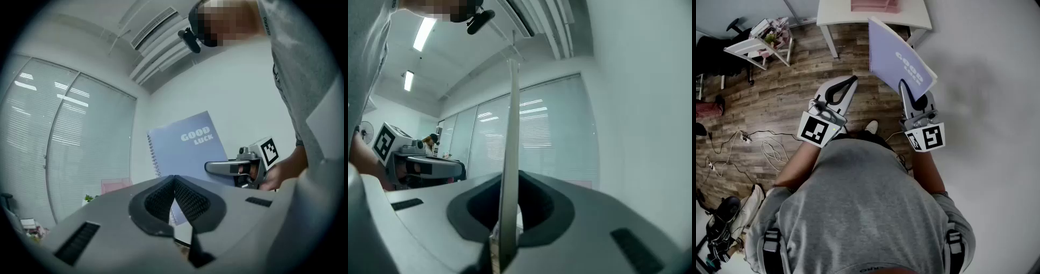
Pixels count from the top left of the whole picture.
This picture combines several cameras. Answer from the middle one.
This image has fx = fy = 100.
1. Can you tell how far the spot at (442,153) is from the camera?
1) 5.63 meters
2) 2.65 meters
2
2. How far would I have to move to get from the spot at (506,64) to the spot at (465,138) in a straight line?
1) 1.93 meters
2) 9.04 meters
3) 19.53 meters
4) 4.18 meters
1
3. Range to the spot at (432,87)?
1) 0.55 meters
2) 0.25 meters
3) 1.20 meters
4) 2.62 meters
4
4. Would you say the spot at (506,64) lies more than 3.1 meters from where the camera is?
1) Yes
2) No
2
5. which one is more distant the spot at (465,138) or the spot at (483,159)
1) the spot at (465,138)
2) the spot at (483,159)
1
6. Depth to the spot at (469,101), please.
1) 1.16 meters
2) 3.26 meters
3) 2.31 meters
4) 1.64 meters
3
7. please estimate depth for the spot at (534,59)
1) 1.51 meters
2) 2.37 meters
1
